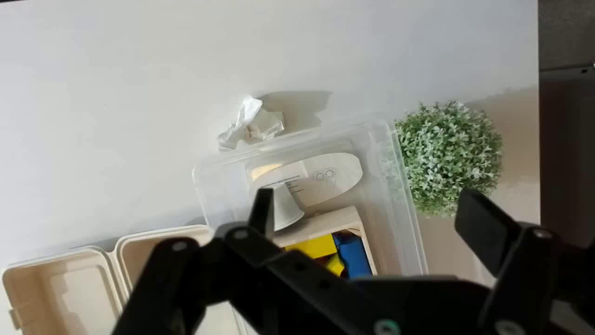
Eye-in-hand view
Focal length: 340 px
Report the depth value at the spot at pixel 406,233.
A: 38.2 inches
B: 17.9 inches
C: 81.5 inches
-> B
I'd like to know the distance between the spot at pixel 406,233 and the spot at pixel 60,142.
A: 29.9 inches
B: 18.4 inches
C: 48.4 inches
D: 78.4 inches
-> B
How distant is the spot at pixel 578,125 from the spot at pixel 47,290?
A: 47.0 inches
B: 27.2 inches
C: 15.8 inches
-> A
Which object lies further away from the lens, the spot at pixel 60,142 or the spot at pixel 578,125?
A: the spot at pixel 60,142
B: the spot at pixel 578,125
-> B
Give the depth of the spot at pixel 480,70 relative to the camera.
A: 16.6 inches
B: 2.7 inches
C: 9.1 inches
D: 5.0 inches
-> A
